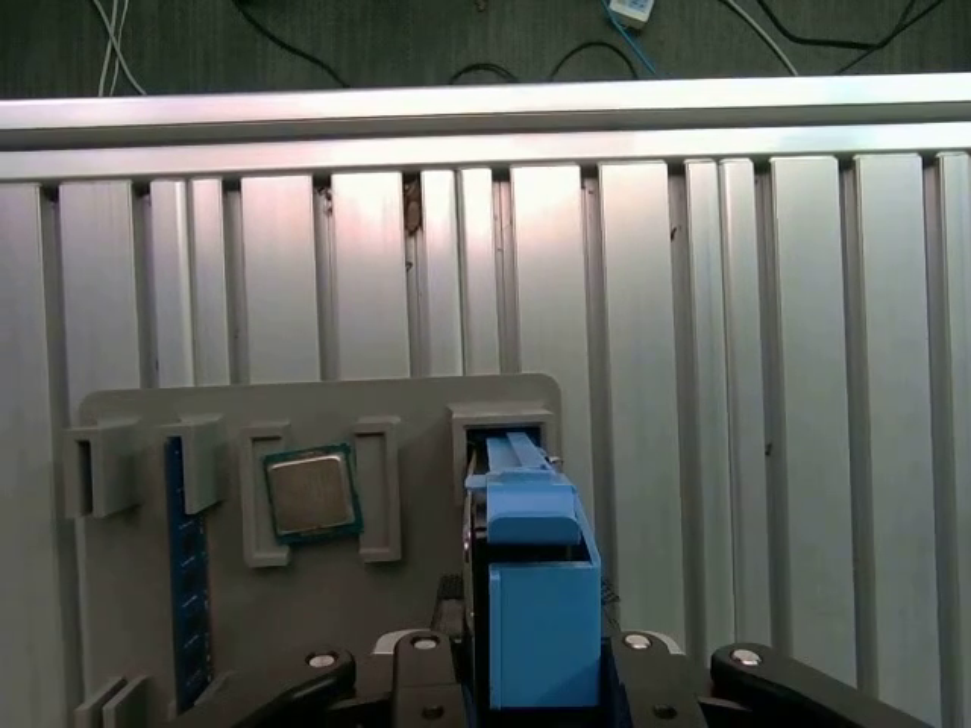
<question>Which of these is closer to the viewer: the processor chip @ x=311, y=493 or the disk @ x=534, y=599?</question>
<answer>The disk</answer>
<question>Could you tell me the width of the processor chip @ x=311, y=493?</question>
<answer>3.6cm</answer>
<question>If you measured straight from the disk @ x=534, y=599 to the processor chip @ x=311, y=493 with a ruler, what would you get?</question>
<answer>15.9cm</answer>
